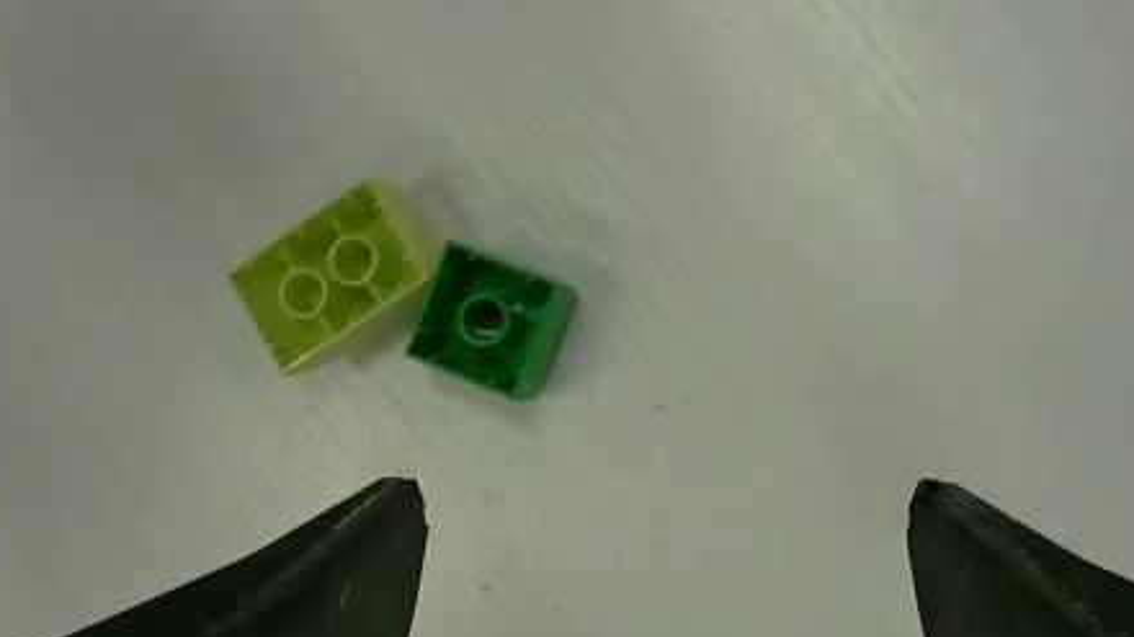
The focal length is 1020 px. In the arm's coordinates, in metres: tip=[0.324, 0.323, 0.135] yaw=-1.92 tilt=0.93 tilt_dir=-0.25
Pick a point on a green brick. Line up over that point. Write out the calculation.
Green brick: pixel (496, 318)
Spot straight below the gripper: (728, 467)
Error right in the image ≈ -0.059 m
Error up in the image ≈ 0.039 m
Image right, in the arm's axes = (cos(yaw), sin(yaw)) = (cos(-1.92), sin(-1.92)) = (-0.342, -0.940)
Image up, in the arm's axes = (-sin(yaw), cos(yaw)) = (0.940, -0.342)
Move = error right × image right + error up × image up = -0.059 × (-0.342, -0.940) + 0.039 × (0.940, -0.342) = (0.057, 0.042) m
New position = tip + move = (0.324, 0.323) + (0.057, 0.042) = (0.381, 0.365) m
Length of the move = √(0.057² + 0.042²) = 0.071 m
Lined up before the move (within 0.02 m)? 0.071 ≥ 0.02, so no
